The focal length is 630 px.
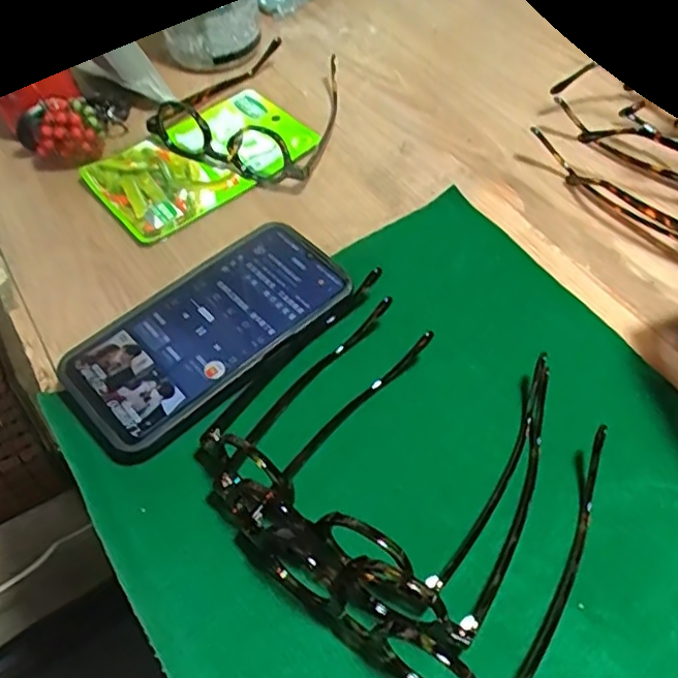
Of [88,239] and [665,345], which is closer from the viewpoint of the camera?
[665,345]

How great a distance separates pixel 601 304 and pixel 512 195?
110 millimetres

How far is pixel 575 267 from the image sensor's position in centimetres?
40.2

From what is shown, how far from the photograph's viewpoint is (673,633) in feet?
0.898

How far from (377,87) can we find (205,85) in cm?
15.2

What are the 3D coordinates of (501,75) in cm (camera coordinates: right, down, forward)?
(13.9, -22.5, 53.4)

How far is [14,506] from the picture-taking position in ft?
2.682

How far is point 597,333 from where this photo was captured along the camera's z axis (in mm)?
368

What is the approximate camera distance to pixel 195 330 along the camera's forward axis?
0.363 m

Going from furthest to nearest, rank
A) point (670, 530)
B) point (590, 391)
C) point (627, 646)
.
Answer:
point (590, 391) → point (670, 530) → point (627, 646)

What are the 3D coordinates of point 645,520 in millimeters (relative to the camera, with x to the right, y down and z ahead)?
(148, 88, 303)

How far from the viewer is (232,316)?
0.368 meters

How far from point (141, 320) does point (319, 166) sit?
188 mm

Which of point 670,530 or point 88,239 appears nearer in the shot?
point 670,530

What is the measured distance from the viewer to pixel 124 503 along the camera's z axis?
0.313 metres

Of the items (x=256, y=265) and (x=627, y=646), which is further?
(x=256, y=265)

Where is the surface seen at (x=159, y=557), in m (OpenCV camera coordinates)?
(-0.086, 0.105, 0.301)

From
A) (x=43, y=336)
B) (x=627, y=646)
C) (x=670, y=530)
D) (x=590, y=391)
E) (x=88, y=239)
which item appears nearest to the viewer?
(x=627, y=646)

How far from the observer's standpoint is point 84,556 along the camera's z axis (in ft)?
2.797

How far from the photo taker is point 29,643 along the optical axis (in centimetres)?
91.7

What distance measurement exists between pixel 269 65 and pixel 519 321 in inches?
13.69

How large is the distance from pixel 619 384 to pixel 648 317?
0.058m

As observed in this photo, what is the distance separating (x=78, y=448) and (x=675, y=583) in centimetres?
29.8
